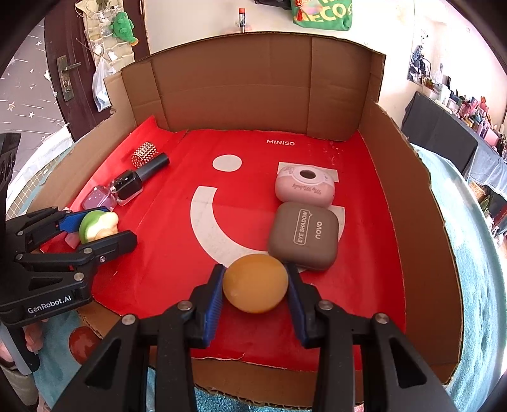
Operator: Does the pink case @ (304,187) measure less than 32 millimeters in width? True or false?
Robot: false
Operator: Going from the brown eye-shadow case @ (303,236) to the pink case @ (304,187), what are the camera-frame left/right, up/down and forward/back distances?
Robot: 7 millimeters right, then 36 millimeters up, then 20 millimeters forward
